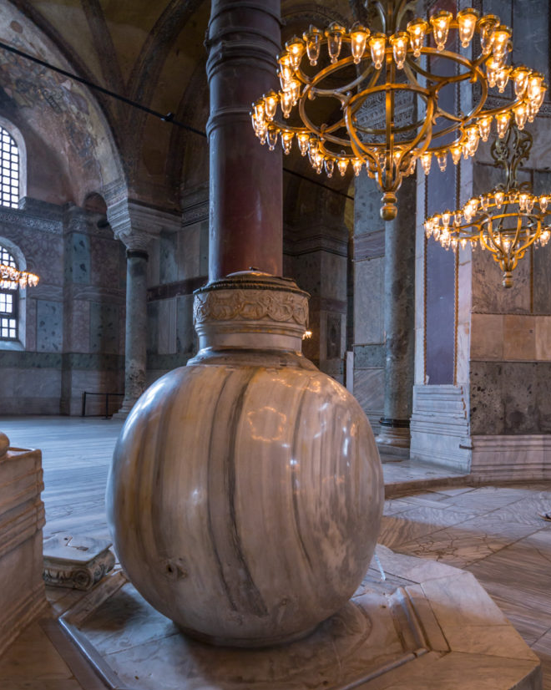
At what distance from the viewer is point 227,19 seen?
5.02 metres

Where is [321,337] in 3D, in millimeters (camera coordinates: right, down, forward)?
(1439, -230, 16552)

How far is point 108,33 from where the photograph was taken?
1385cm

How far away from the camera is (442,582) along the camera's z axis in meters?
2.33

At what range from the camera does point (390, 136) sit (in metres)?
4.97

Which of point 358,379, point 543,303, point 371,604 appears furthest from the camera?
point 358,379

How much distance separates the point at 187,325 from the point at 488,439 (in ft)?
35.0

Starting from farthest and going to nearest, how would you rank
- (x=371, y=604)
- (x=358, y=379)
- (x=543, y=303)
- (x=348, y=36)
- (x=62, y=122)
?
(x=62, y=122) → (x=358, y=379) → (x=543, y=303) → (x=348, y=36) → (x=371, y=604)

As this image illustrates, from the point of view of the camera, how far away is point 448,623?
195cm

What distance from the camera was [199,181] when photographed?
1576cm

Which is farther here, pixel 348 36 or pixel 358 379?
pixel 358 379

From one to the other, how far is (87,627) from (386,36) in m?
4.72

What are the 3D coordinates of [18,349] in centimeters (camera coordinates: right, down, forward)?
(-810, 13, 1682)

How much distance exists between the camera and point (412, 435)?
7.97 metres

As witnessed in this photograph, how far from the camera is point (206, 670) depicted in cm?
160

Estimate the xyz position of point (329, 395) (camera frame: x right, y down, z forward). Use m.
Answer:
(0.17, 0.16, 1.70)

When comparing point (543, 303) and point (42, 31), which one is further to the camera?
point (42, 31)

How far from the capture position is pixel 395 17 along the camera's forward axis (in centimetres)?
461

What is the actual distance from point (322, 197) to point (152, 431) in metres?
16.1

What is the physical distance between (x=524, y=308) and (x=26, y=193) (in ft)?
51.8

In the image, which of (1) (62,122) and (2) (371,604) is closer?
(2) (371,604)

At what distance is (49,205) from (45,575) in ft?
57.7

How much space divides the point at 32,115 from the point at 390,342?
1461 centimetres
